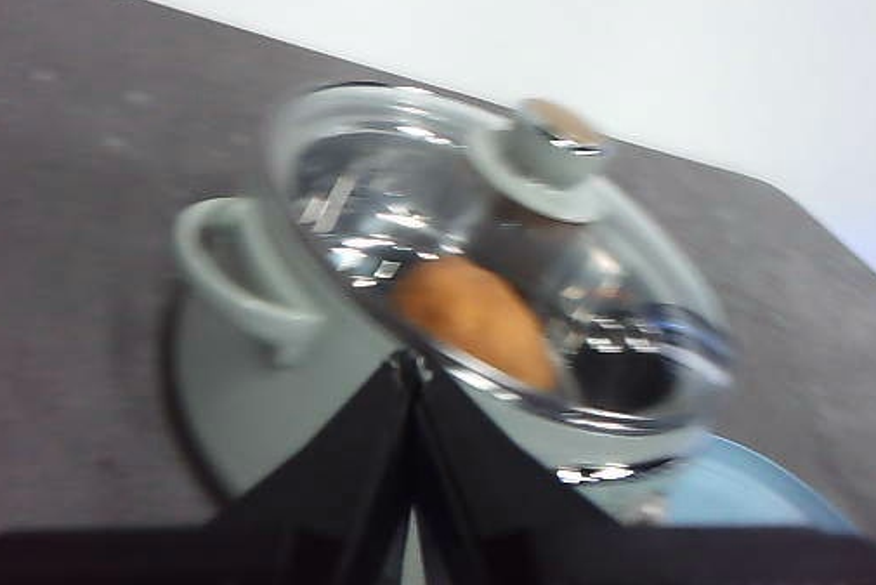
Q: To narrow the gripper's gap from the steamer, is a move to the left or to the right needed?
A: Left.
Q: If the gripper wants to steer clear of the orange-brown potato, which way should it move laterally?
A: Left.
